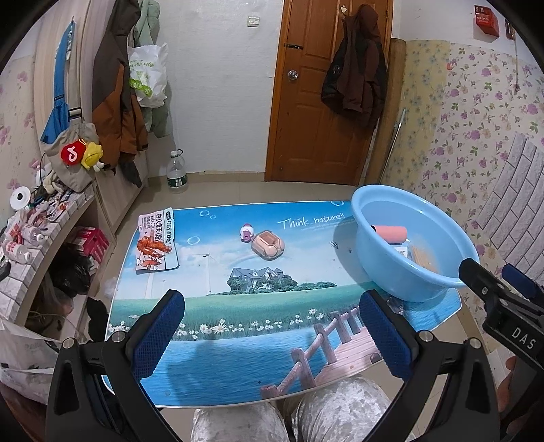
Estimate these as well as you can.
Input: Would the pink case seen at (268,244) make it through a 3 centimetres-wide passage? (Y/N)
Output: N
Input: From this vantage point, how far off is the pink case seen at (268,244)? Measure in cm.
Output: 30.5 centimetres
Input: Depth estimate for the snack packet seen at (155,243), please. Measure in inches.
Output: 12.1 inches
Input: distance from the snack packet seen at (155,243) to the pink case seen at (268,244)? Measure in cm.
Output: 18.7 centimetres
